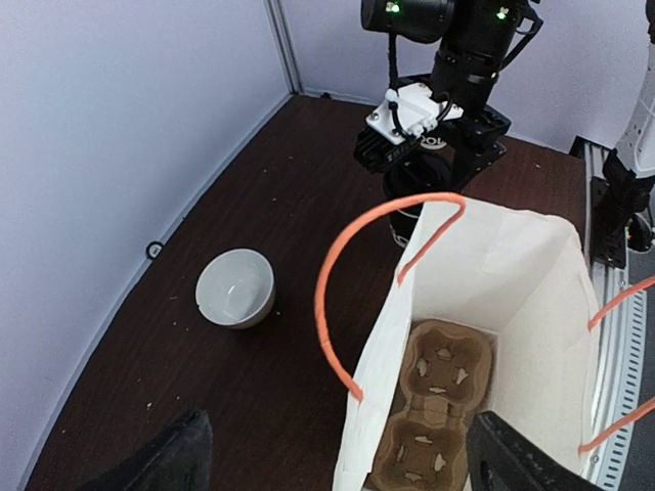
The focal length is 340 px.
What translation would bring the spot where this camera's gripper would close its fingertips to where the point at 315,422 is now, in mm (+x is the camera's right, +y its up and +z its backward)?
(-28, -159, -309)

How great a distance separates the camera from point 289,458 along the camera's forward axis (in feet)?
1.247

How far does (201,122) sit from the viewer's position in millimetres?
628

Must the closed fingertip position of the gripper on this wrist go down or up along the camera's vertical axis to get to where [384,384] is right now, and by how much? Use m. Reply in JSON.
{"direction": "down", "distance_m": 0.024}

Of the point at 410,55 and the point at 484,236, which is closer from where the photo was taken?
the point at 484,236

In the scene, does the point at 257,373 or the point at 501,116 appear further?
the point at 257,373

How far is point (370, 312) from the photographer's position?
18.60 inches

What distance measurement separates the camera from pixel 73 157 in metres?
0.414

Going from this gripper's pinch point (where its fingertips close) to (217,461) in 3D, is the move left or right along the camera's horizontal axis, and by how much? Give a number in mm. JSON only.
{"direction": "left", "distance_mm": 160}

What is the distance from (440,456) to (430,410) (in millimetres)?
72

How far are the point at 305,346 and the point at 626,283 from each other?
1.686 ft

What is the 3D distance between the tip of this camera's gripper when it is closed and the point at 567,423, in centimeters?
15.7

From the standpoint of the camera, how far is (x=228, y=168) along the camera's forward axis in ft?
2.265

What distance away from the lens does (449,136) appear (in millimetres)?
276

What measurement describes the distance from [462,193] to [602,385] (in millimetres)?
381

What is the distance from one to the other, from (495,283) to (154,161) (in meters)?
0.590

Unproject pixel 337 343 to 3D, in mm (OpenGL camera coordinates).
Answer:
(1, -118, -457)

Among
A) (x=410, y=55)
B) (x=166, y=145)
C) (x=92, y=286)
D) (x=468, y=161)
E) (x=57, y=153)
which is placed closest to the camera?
(x=468, y=161)

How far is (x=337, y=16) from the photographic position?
635mm

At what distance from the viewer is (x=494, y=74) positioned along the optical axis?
0.241 meters

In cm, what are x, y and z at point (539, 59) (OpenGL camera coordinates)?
(39.0, 37.6, -51.0)

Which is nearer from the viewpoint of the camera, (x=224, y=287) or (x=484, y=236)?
(x=484, y=236)

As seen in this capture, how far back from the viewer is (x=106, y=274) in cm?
53.6

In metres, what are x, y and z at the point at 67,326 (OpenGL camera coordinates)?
(-0.476, -0.126, -0.472)

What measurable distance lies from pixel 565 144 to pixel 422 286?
1.935 ft

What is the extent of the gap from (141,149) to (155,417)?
0.450 meters

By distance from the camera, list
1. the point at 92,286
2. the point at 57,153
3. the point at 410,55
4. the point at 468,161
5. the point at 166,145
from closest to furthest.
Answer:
the point at 468,161
the point at 57,153
the point at 92,286
the point at 166,145
the point at 410,55
